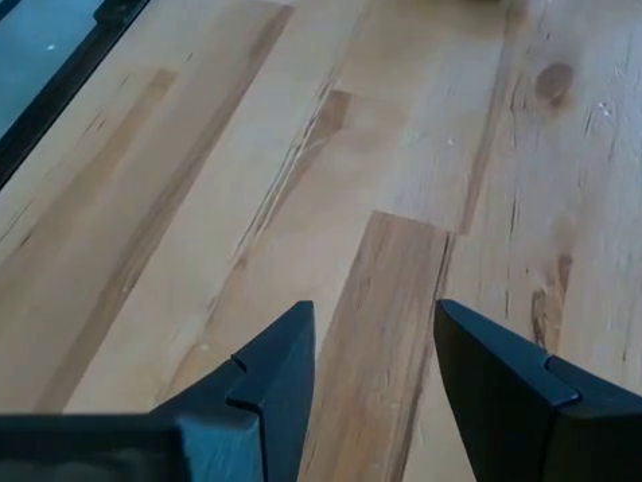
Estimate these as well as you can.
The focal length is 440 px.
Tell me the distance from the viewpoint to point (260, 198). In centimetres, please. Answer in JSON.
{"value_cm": 20.8}

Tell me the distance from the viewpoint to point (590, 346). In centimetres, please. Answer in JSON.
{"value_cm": 16.4}

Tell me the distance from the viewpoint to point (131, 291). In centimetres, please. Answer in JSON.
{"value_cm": 19.4}

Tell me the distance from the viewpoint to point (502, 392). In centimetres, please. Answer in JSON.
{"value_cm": 6.9}

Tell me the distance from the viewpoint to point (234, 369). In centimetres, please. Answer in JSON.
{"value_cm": 6.9}

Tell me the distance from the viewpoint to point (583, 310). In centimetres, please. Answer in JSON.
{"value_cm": 17.0}

